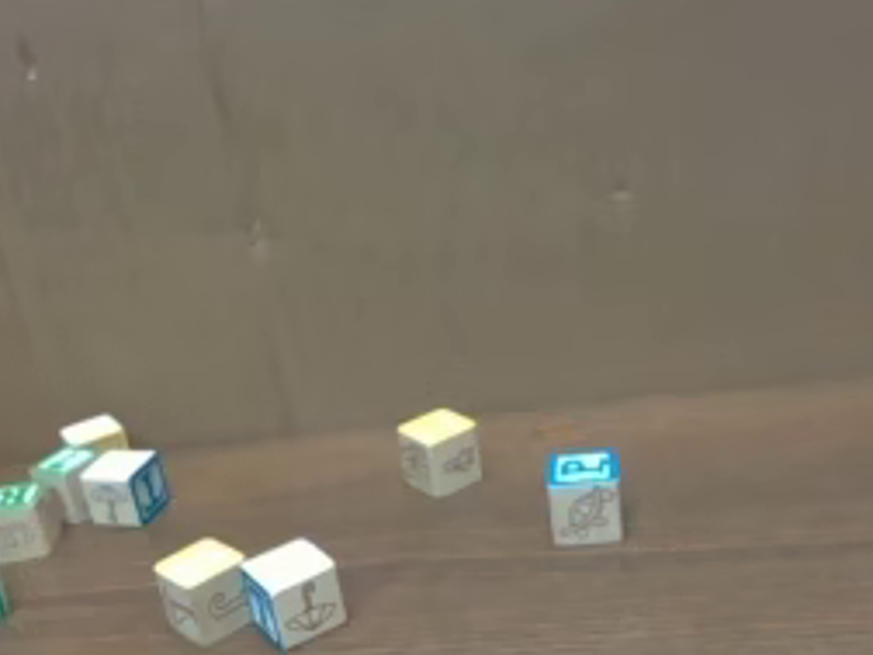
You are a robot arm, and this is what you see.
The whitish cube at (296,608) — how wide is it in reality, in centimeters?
3.8 centimeters
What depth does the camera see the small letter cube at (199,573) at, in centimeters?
46.6 centimeters
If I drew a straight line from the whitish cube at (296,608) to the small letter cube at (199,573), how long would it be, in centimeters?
4.5 centimeters
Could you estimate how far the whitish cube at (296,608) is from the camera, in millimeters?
453 millimeters
